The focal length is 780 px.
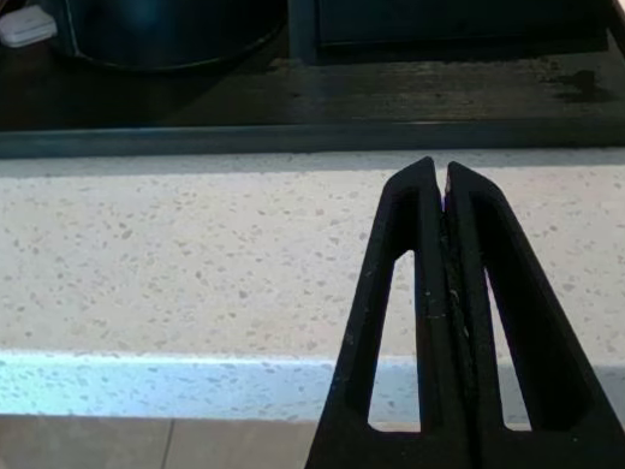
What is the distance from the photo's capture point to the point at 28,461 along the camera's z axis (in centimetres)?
123.6

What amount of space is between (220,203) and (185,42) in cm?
10.7

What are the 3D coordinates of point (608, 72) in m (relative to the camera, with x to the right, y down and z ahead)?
(0.159, -0.087, 0.403)

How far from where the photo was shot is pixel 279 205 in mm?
351

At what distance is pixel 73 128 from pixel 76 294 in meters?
0.109

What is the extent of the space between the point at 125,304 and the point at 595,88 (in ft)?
0.847

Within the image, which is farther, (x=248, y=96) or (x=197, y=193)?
(x=248, y=96)

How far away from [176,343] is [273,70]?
0.182 meters

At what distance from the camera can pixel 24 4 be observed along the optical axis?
1.476 ft

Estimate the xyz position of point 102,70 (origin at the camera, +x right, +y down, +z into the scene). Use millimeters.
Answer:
(-112, -89, 430)

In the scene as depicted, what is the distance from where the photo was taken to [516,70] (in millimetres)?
410

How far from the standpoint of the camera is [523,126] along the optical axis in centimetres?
35.4

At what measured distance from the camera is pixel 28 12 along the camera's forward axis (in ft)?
1.389

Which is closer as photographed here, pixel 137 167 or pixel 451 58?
pixel 137 167

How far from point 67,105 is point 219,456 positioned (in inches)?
35.43

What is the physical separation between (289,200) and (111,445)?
99.9 centimetres

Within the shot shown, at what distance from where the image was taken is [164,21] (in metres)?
0.402

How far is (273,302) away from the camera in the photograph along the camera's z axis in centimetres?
31.1

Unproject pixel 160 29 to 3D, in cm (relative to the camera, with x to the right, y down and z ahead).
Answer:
(-7.7, -10.5, 40.5)

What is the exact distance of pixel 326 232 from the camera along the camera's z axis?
33.7 centimetres
